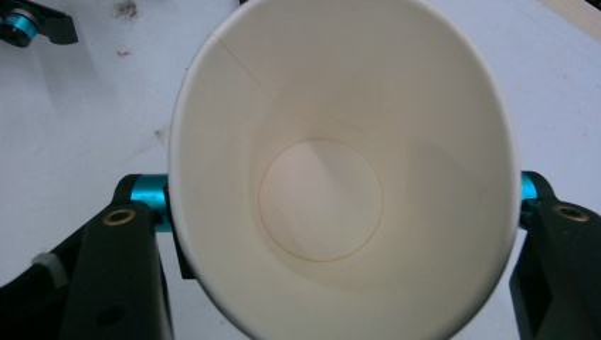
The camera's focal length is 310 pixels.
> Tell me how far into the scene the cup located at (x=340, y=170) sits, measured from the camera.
Roughly 11.5 cm.
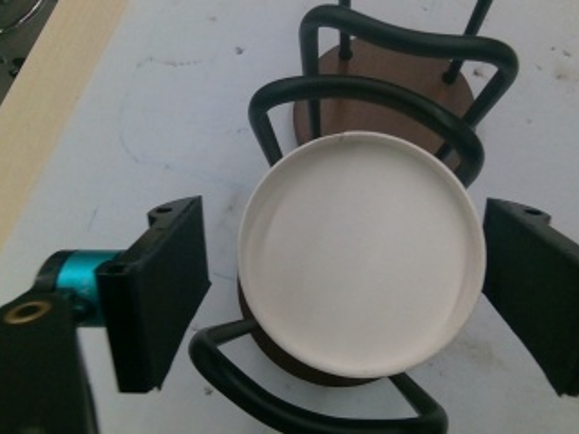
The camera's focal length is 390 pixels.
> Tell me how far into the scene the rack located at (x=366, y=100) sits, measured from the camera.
Roughly 8.9 cm.
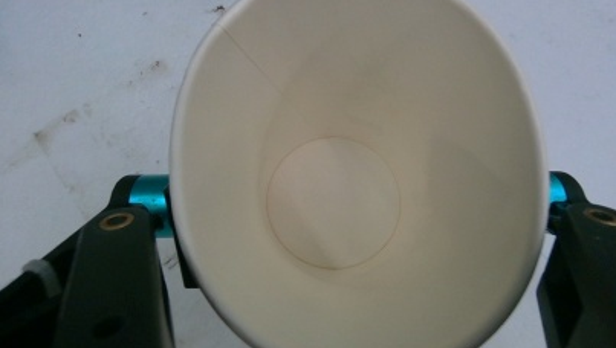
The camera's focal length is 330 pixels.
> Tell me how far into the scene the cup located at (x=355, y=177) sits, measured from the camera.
Roughly 12.7 cm.
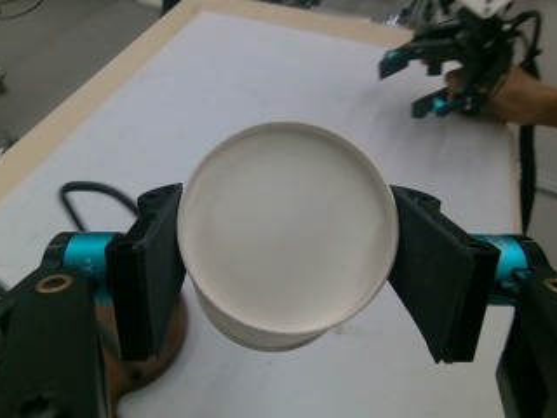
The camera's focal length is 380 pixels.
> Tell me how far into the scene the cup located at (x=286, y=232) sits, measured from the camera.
Roughly 8.5 cm.
